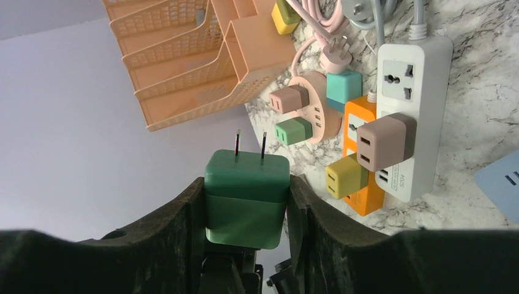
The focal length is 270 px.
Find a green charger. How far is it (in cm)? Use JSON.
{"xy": [247, 176], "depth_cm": 12.5}
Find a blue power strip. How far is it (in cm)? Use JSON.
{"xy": [498, 177], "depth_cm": 18.6}
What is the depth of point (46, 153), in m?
0.693
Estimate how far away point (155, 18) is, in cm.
61.6
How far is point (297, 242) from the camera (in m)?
0.106
